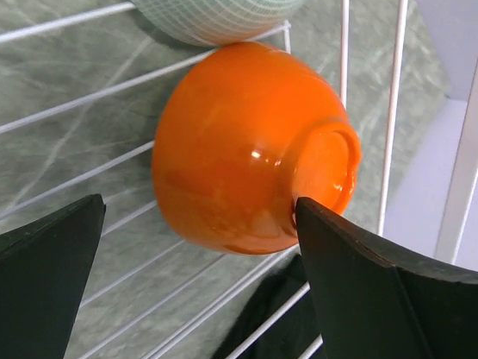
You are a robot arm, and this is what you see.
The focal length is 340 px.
If this image were projected onto a see-through screen, is the dish rack near (462,189) on the left or right for viewers behind the screen? -> left
Turn this picture through a full turn: is the dish rack near (462,189) then on the left or right of it? -> right
